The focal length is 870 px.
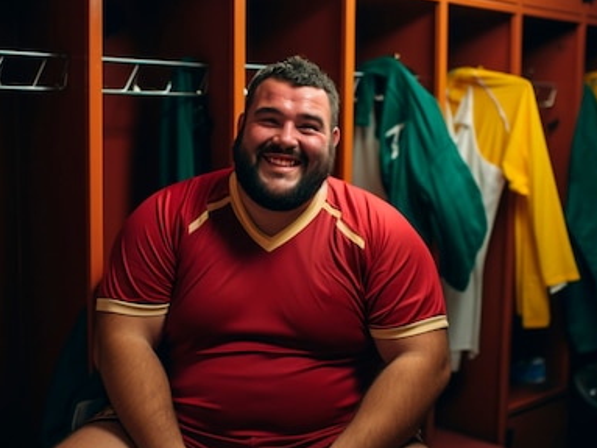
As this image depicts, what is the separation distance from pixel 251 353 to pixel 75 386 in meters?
0.48

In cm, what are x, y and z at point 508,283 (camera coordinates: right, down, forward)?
(71, 20, 301)

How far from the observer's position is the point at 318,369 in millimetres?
1874

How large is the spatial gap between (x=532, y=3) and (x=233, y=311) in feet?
5.76

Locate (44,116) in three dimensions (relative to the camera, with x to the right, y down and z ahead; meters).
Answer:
(-0.65, -0.27, 2.18)

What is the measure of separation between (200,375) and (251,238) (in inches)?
12.4

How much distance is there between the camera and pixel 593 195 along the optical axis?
10.4 ft

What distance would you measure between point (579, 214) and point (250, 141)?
1.68 meters

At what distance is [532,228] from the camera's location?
117 inches

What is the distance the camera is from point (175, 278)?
1896mm

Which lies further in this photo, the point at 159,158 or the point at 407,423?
the point at 159,158

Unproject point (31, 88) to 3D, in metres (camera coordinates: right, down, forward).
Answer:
(-0.61, -0.31, 1.97)

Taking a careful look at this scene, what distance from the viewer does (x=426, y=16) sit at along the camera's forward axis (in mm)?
2763

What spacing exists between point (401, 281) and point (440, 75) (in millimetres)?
1038

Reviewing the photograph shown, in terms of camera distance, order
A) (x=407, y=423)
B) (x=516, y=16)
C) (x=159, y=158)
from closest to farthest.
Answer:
(x=407, y=423) < (x=159, y=158) < (x=516, y=16)

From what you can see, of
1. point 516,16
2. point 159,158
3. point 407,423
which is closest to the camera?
point 407,423

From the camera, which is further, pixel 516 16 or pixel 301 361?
pixel 516 16

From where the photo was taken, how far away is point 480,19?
119 inches

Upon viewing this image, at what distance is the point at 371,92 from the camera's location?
2.63m

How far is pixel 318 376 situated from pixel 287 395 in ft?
0.28

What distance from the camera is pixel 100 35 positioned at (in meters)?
1.96

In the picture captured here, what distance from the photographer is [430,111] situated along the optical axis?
2.59 m
